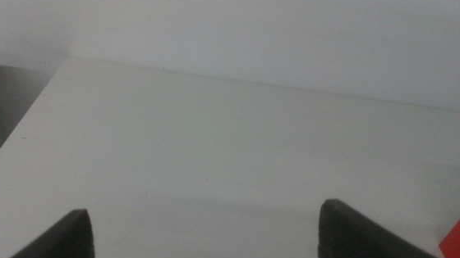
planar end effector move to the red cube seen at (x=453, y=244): 25.2cm right / 16.2cm down
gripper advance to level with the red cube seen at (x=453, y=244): 20.8cm
